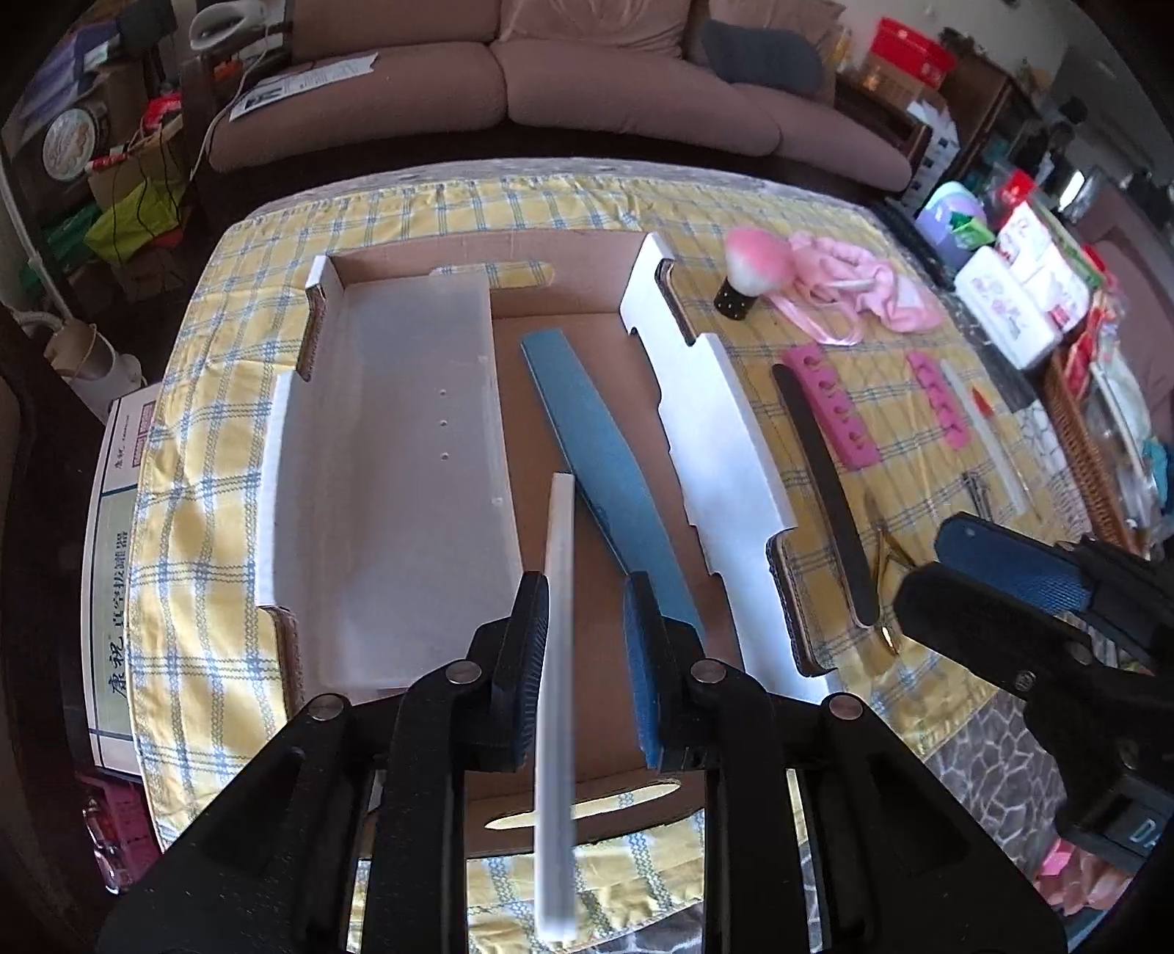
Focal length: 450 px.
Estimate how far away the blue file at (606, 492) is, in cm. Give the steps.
True span: about 2.9 cm
Edges: (586, 502), (643, 475)
Apparent span = sqrt((643 - 586)^2 + (502 - 475)^2) = 63 px
Distance from the camera = focal length * true span / apparent span = 450 * 2.9 / 63 = 20.7 cm
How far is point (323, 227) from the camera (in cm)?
28.1
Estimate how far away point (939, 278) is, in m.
0.43
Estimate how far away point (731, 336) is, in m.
0.28
